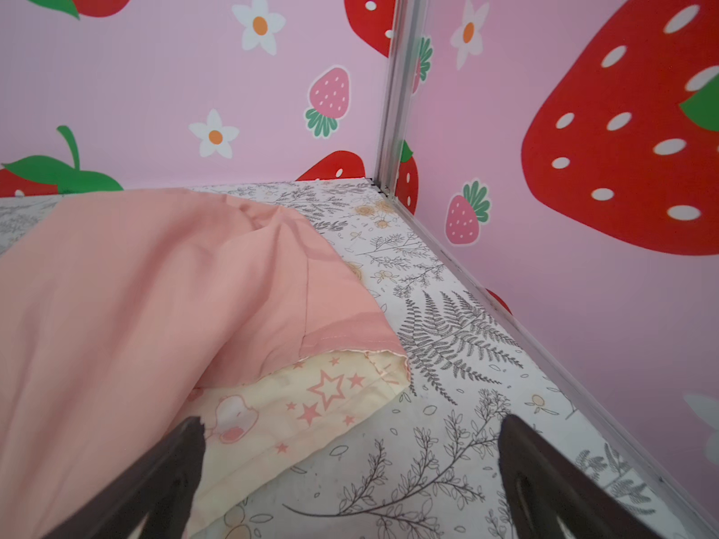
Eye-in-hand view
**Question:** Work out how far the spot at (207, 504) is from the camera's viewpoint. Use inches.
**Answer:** 6.1

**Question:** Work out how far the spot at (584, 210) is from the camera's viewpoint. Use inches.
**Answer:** 10.8

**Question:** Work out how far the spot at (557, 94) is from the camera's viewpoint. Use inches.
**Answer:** 11.0

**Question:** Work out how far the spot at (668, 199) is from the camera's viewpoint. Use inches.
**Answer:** 8.7

